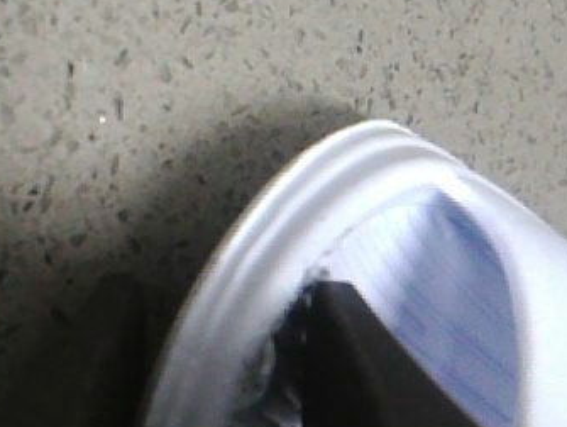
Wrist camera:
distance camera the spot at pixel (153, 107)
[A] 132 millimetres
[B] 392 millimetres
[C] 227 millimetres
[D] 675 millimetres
A
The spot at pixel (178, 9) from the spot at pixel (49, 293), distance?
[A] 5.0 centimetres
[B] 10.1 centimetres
A
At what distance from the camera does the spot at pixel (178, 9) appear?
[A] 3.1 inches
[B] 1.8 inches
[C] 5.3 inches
C
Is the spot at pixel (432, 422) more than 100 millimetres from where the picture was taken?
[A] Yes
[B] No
B
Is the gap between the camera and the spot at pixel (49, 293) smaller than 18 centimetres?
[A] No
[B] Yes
B
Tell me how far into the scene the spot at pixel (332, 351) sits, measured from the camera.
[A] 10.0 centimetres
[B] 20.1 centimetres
A
